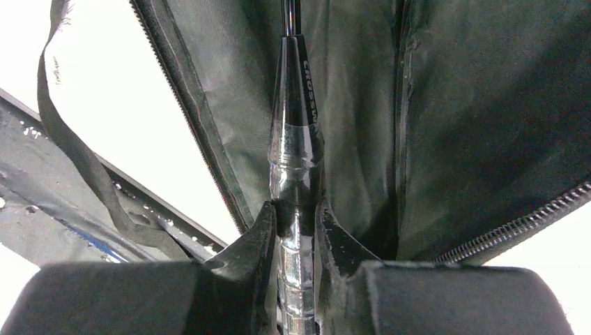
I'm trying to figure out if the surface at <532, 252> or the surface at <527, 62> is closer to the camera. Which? Closer: the surface at <527, 62>
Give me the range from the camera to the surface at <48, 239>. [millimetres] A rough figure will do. Estimated at 256 millimeters.
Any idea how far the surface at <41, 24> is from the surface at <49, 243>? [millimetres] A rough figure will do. About 176 millimeters.
